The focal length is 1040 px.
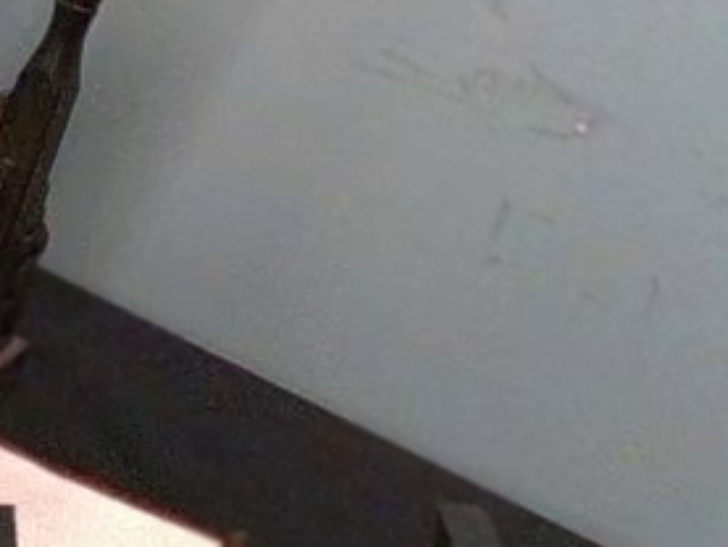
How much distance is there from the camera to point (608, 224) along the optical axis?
0.403 meters

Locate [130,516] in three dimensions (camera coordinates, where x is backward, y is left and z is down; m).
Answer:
(-0.332, 0.076, 0.079)

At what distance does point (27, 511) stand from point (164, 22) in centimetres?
19.2

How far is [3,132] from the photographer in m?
0.269

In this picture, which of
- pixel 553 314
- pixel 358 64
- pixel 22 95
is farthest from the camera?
pixel 553 314

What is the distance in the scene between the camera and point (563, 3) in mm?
376

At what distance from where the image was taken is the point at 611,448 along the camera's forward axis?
435mm

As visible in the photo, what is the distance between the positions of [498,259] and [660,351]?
0.070 metres

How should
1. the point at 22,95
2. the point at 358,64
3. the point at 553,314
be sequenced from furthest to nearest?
1. the point at 553,314
2. the point at 358,64
3. the point at 22,95

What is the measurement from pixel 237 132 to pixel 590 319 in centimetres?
15.3

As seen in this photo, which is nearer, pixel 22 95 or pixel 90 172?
pixel 22 95

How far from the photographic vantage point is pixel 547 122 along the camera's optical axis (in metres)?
0.392

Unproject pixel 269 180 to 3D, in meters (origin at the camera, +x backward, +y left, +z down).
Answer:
(-0.412, 0.038, -0.037)

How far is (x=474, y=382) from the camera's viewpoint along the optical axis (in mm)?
432

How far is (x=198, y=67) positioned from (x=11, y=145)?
0.141 meters

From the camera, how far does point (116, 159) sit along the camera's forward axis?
0.416 m

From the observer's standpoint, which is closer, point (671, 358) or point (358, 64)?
point (358, 64)

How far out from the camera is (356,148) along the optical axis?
0.404 meters

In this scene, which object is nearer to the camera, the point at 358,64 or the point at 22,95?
the point at 22,95

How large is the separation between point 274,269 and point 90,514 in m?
0.136

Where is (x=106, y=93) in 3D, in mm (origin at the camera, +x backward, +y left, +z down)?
(-407, 104, -73)

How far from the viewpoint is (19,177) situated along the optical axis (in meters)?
0.272

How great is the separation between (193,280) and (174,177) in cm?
4.4
